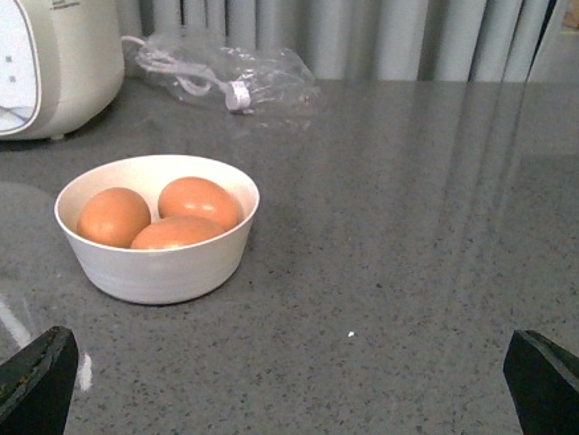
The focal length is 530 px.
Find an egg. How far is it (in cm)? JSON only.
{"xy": [190, 195], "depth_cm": 32.7}
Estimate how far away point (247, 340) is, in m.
0.28
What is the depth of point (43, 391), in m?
0.09
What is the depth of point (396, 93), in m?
0.66
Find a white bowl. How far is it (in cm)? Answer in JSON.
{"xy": [151, 277], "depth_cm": 27.6}
